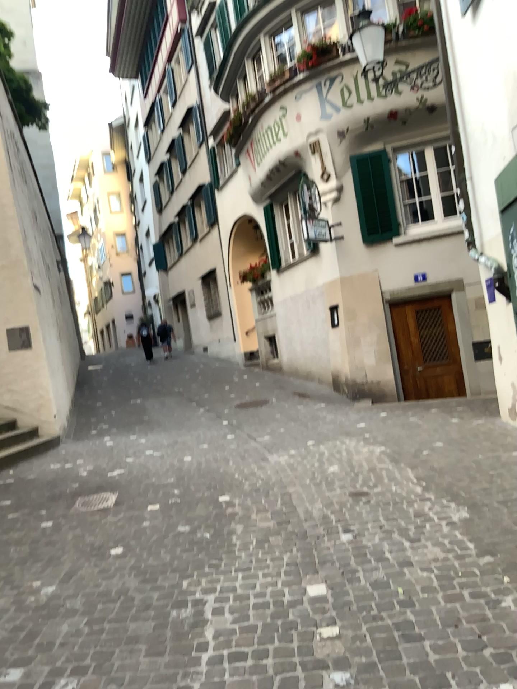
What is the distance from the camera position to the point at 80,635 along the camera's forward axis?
2.67 meters

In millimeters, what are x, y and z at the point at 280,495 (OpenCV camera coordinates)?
(186, 1292, 4688)

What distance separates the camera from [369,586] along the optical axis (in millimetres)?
2828

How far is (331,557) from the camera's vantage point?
3.26m

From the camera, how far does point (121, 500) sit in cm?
491

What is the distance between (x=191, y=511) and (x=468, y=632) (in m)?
2.52

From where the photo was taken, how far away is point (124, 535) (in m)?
4.01

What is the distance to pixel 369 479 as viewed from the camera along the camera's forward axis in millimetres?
4766

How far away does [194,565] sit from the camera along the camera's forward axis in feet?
11.0

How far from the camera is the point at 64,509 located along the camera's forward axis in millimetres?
4836

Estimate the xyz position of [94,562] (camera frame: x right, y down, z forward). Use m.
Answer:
(-1.01, 1.40, 3.55)

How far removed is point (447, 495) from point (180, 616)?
215cm

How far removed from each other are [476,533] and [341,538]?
0.78 meters

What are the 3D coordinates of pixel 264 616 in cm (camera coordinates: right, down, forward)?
(3, 130, 268)

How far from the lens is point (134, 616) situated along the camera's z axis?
2.81 m
